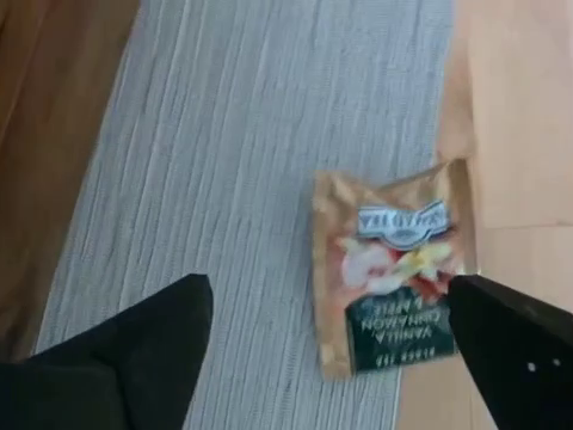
(1) What's the camera's distance to the pale sachet @ x=393, y=284?
A: 14.3 cm
B: 7.3 cm
Solution: A
(2) Does point x=208, y=65 lie beyond 9 cm of the camera?
A: Yes
B: No
Solution: A
(3) Camera distance of point x=396, y=103?
A: 41.8 cm
B: 15.4 cm
C: 68.8 cm
D: 25.4 cm
Solution: B
(4) How much distance separates the camera from point x=430, y=196?
A: 15.0 cm
B: 7.6 cm
Solution: A
(5) Could you check if point x=316, y=148 is closer to the camera than 24 cm?
A: Yes
B: No
Solution: A
(6) closer one? point x=516, y=19 / point x=202, y=389
A: point x=516, y=19
B: point x=202, y=389
Solution: B
